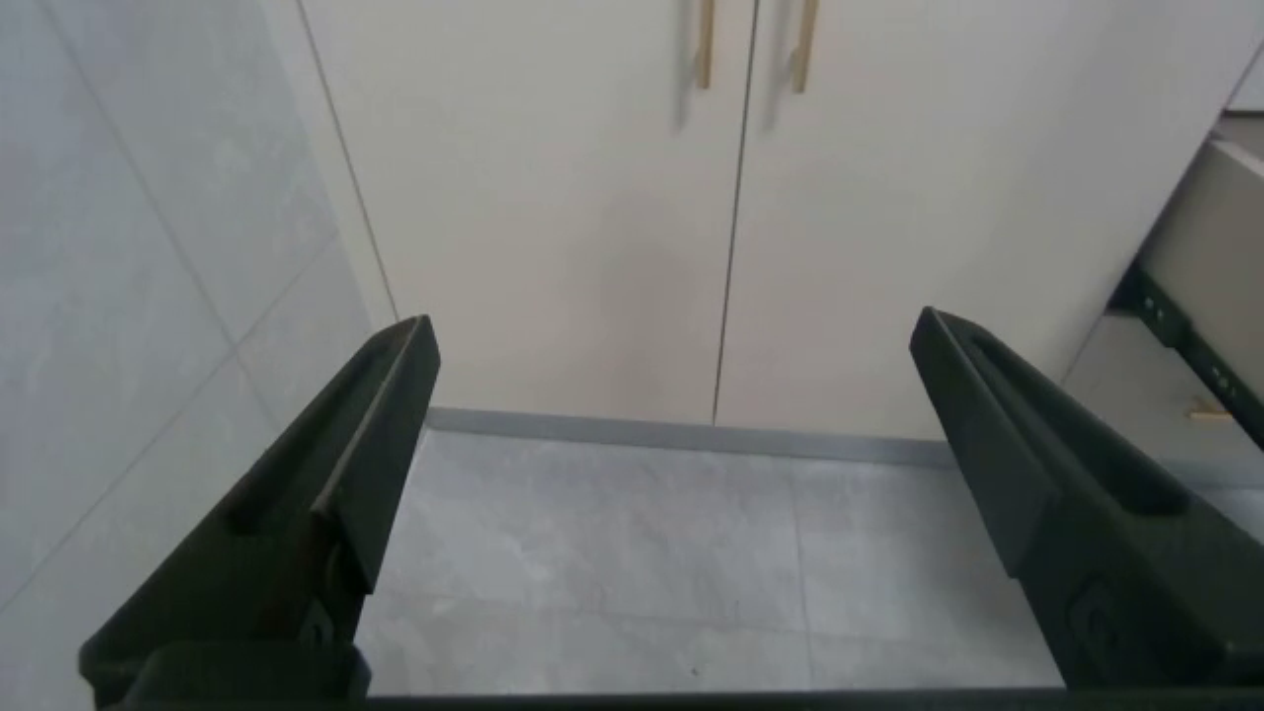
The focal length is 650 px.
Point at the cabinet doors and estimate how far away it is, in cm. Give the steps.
Position in the image: (591, 198)
Endpoints: (368, 211), (731, 211)
Apparent size = 731 - 368 = 363 px
Real size ≈ 40.3 cm
Distance = focal length * real size / apparent size = 650 * 40.3 / 363 = 72.2 cm
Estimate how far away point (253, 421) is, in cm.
59.6
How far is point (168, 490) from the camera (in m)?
0.496
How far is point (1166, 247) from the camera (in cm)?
63.5
